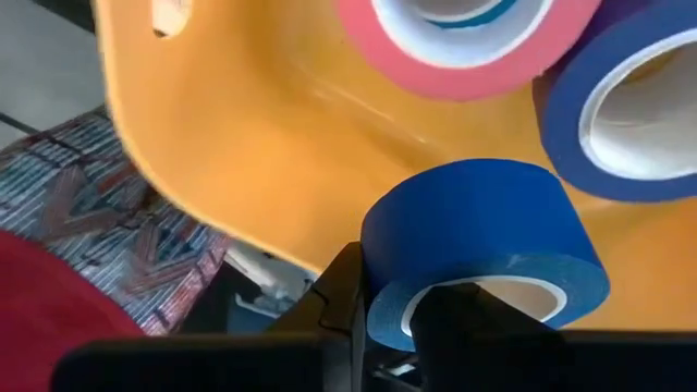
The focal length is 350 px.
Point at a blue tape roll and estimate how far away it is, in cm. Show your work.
Pixel: (475, 221)
Edges: (367, 266), (583, 232)
Apparent size = √((583 - 367)² + (266 - 232)²) = 219 px
Physical size ≈ 5.2 cm
Depth = focal length · physical size / apparent size = 350 · 5.2 / 219 = 8.3 cm
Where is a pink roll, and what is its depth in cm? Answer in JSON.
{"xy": [461, 64], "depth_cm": 8.9}
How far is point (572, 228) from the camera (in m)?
0.081
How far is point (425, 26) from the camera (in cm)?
8.9
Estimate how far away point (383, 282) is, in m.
0.082
